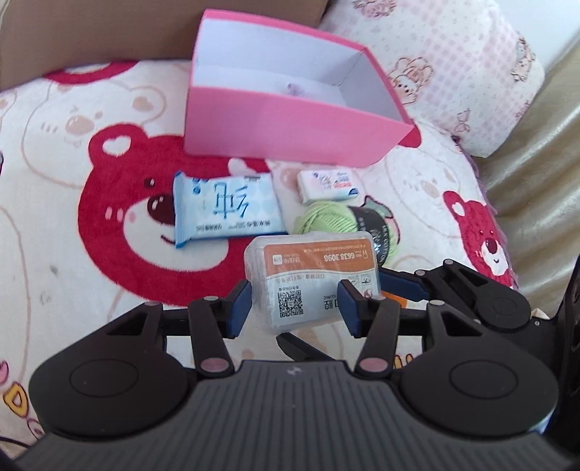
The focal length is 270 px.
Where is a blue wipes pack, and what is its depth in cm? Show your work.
Pixel: (228, 207)
Opposite edges: (222, 177), (230, 237)
Size in the image = sqrt((230 - 222)**2 + (237 - 177)**2) = 61 px
Real size ~ 6.5 cm
Distance = focal length * real size / size in the image = 270 * 6.5 / 61 = 28.8 cm
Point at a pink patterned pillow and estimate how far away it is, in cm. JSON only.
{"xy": [460, 69], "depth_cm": 43.6}
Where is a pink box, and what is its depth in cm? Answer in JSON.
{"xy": [272, 115], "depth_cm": 27.1}
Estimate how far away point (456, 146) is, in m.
0.58
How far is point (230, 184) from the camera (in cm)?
28.7
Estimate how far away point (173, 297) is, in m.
0.23
